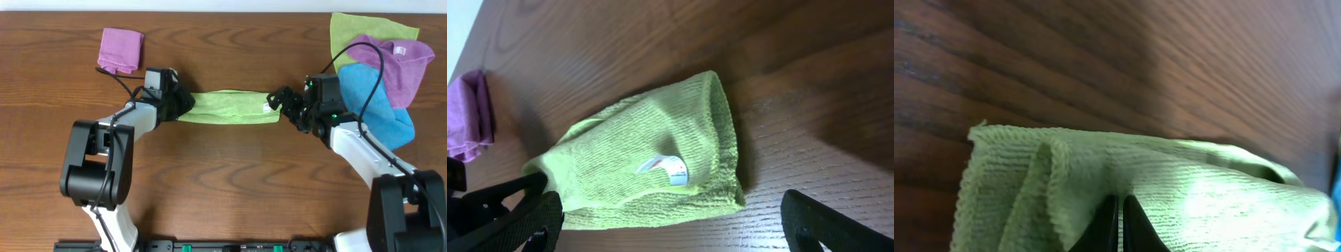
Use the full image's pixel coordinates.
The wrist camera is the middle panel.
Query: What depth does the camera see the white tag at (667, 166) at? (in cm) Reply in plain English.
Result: I'd say 15.0 centimeters.
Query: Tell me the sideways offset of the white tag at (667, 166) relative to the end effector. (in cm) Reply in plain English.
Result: 0.1 centimeters left, roughly.
